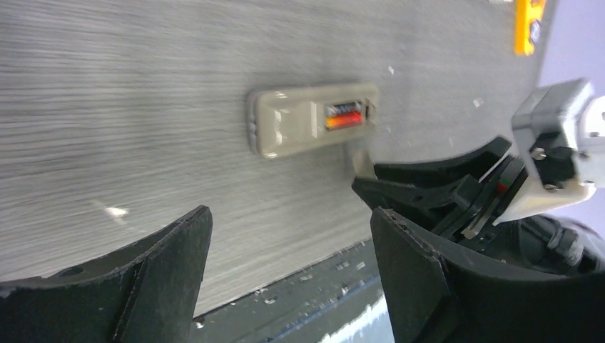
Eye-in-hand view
### distance pixel x=204, y=185 and pixel x=436, y=247
Options: 49cm | 83cm | 17cm | 28cm
17cm

### does the camera sit more than 30cm from pixel x=148, y=231
Options: No | Yes
No

### Next: pixel x=204, y=185 or pixel x=436, y=247, which is closer to the camera?
Options: pixel x=204, y=185 | pixel x=436, y=247
pixel x=436, y=247

